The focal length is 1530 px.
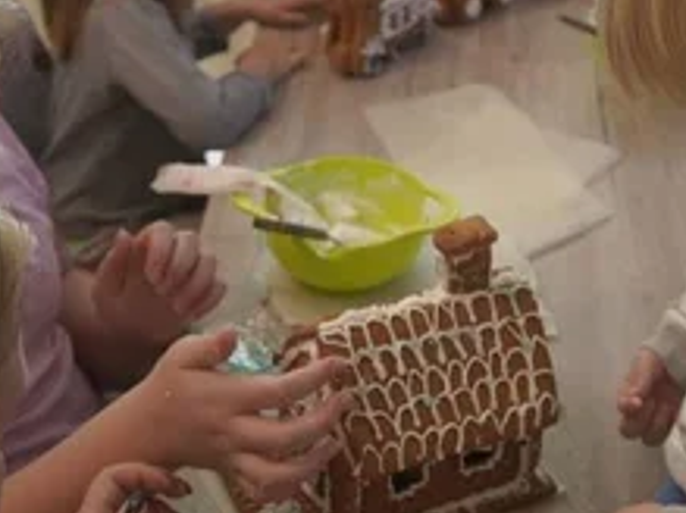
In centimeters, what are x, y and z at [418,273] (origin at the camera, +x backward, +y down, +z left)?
(-131, 1, -6)

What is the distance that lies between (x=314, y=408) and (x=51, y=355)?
0.35 m

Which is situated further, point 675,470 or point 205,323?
point 205,323

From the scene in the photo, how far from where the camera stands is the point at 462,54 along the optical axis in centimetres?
171

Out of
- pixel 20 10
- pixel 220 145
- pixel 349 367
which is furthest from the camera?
pixel 220 145

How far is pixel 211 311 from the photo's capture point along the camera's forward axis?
4.24 ft

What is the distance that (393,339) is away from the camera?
102cm

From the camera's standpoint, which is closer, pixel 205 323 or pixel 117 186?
pixel 205 323

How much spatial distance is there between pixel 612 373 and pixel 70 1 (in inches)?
27.9

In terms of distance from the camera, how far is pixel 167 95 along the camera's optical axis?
5.00ft

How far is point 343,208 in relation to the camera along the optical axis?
4.44ft

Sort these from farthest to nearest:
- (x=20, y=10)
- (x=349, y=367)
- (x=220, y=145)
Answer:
(x=220, y=145) > (x=20, y=10) > (x=349, y=367)

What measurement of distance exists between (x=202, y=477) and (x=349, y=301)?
0.21 meters

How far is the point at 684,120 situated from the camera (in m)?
1.58

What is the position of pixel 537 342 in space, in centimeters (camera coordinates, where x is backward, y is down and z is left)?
(-105, 6, -13)

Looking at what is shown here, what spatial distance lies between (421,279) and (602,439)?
8.4 inches

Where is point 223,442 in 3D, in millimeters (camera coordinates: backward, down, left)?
(-1008, 120, 77)

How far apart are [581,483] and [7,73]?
2.72 ft

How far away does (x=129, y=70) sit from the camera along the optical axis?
5.05 ft

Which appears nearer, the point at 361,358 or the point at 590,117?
the point at 361,358

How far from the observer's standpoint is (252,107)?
5.17 ft

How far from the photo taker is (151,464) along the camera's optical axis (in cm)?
105

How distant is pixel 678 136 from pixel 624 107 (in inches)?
2.9
